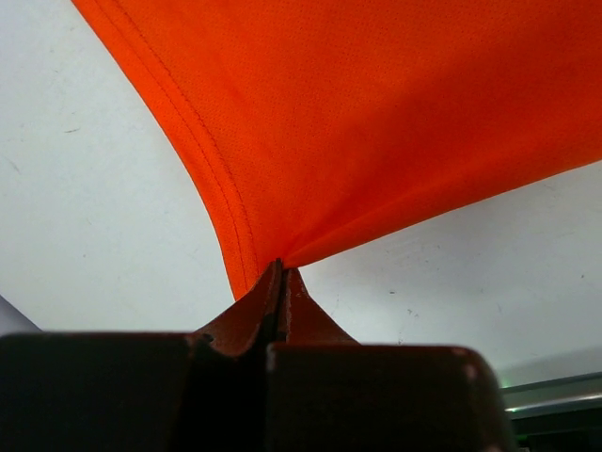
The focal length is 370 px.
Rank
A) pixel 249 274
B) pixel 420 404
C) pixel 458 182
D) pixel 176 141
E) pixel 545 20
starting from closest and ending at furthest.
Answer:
pixel 420 404 < pixel 545 20 < pixel 458 182 < pixel 176 141 < pixel 249 274

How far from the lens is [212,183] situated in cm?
17.9

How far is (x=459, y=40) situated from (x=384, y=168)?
0.053m

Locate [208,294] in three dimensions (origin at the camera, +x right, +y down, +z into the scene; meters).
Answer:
(-0.055, 0.040, 0.223)

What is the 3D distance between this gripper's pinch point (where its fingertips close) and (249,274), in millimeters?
54

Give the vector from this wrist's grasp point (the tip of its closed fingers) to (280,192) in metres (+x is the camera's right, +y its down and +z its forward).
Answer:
(-0.003, -0.034, 0.024)

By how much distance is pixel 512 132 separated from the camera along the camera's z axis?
0.453ft

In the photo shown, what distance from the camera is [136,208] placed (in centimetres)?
20.1

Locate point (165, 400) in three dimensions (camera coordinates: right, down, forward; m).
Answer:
(-0.011, 0.014, 0.031)

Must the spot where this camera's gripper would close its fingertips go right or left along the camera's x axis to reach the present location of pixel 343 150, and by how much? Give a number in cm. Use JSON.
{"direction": "right", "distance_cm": 2.5}

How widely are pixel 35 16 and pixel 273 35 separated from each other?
0.107 metres

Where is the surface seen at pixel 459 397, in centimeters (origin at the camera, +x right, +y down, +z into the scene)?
(1.3, 1.4, 3.0)

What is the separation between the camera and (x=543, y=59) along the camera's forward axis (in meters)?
0.126

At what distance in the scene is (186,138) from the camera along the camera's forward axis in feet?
0.559

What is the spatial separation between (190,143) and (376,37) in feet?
0.305

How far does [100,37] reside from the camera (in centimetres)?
15.3

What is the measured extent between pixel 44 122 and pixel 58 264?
3.97 inches

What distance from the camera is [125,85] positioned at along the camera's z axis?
16.4 centimetres

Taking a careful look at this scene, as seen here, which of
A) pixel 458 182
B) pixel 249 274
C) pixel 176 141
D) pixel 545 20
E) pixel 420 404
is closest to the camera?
pixel 420 404

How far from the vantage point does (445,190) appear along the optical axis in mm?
155

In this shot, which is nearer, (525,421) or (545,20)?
(545,20)

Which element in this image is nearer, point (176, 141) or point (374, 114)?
point (374, 114)

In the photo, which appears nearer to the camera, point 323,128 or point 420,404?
point 420,404

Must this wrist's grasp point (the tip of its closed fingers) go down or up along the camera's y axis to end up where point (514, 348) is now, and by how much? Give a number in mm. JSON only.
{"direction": "down", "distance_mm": 46}

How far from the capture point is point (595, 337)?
0.177m

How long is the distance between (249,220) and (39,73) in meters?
0.120

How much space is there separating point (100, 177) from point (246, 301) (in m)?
0.141
